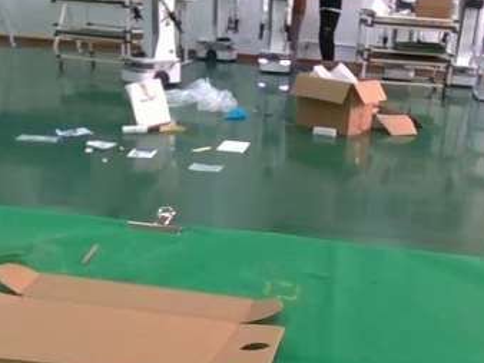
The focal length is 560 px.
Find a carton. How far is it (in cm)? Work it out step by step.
Location: (340, 105)
Edges: (334, 129), (340, 80)
Size in pixels = √((340 − 334)² + (129 − 80)²) = 49 px
Physical size ≈ 34.5 cm
Depth = focal length × physical size ÷ size in pixels = 560 × 34.5 ÷ 49 = 394.3 cm
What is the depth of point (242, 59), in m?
5.937
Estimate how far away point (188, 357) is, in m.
0.430
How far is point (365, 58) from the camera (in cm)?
539.2
